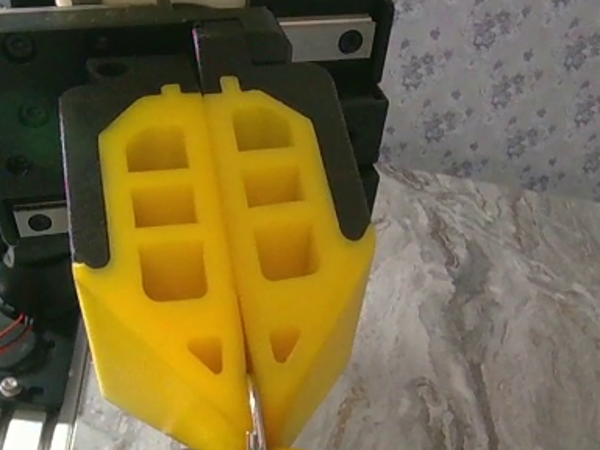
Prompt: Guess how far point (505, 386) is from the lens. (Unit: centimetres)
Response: 53.8 centimetres.

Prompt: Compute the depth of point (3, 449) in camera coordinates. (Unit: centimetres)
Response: 37.6 centimetres.

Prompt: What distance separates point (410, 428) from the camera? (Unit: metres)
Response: 0.477 metres.

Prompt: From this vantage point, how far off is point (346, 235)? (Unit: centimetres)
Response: 10.4 centimetres.

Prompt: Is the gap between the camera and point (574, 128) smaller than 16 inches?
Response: No.

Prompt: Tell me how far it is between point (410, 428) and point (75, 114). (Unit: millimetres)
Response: 430 millimetres.

